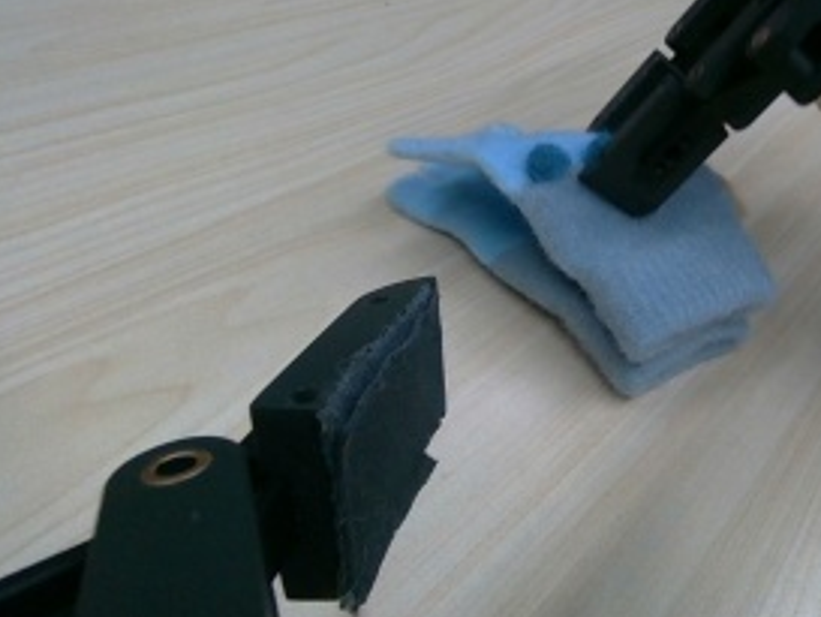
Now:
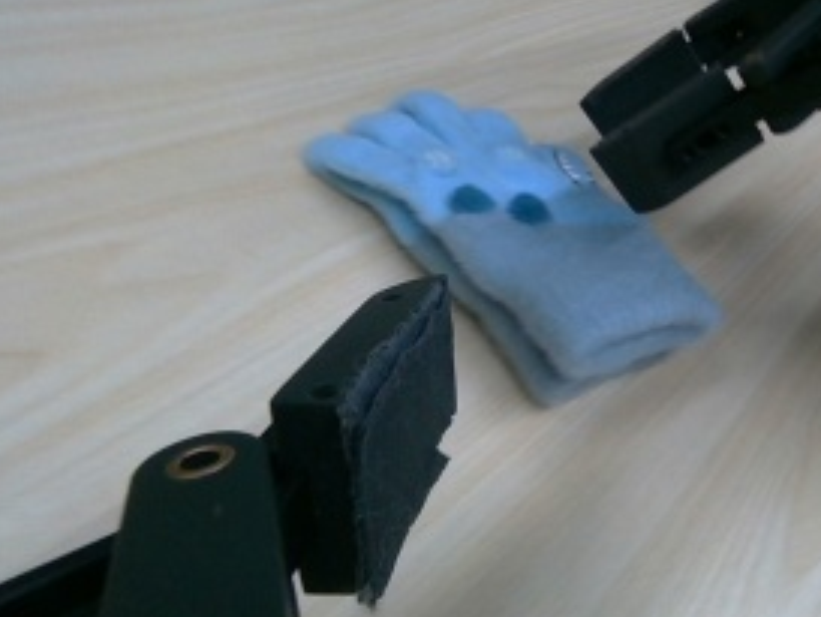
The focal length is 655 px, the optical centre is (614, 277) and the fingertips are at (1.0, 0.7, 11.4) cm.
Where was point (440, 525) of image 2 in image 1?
[521, 528]
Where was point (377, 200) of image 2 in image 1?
[456, 220]
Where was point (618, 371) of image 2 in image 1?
[691, 361]
